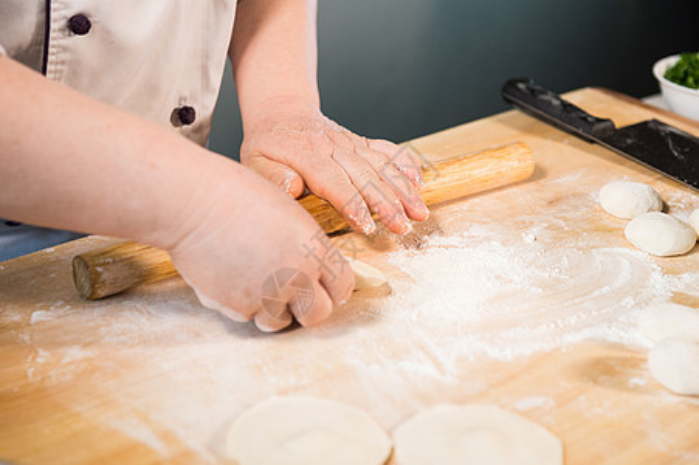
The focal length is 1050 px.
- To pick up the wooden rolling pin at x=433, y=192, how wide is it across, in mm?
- 34 mm
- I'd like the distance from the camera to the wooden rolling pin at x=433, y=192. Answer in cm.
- 91.3 cm
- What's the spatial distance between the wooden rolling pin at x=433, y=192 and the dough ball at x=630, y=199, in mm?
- 169 mm
